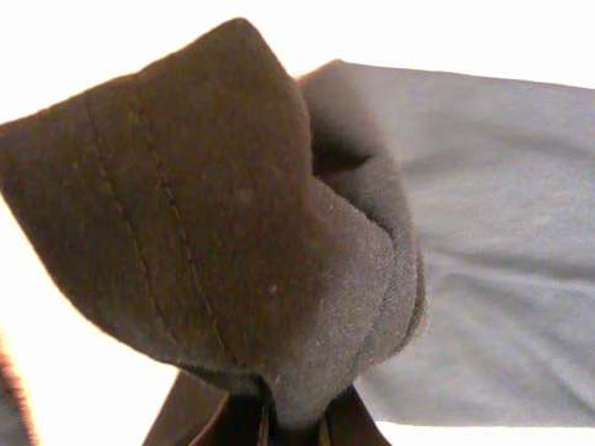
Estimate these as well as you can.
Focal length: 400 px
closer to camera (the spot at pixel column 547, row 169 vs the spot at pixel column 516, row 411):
the spot at pixel column 547, row 169
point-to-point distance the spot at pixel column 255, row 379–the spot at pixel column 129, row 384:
7.8 inches
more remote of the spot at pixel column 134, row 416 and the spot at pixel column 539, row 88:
the spot at pixel column 134, row 416
